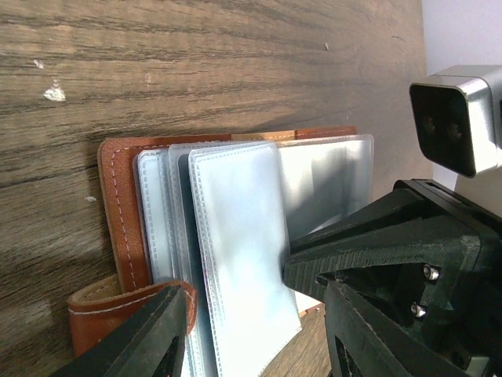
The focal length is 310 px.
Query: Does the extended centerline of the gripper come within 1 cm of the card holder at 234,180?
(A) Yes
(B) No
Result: (B) No
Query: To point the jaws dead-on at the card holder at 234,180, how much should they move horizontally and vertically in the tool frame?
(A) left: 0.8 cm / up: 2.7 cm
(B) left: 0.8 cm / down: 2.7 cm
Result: (A) left: 0.8 cm / up: 2.7 cm
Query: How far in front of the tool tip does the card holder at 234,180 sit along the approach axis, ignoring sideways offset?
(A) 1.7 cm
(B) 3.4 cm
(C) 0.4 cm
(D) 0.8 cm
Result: (B) 3.4 cm
